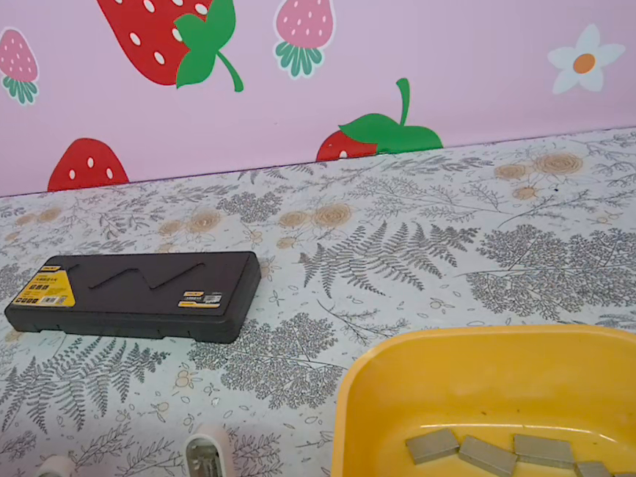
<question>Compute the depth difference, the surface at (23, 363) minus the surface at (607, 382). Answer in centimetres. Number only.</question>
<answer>13</answer>
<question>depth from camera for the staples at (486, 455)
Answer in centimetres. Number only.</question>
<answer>29</answer>
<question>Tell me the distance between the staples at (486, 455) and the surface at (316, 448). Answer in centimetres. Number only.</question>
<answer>10</answer>
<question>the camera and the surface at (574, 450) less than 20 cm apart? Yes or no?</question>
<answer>No.</answer>
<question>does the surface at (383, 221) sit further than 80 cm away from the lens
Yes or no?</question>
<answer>No.</answer>
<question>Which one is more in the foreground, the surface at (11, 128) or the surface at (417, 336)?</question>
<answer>surface at (417, 336)</answer>
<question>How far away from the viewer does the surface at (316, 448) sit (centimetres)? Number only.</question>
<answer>31</answer>
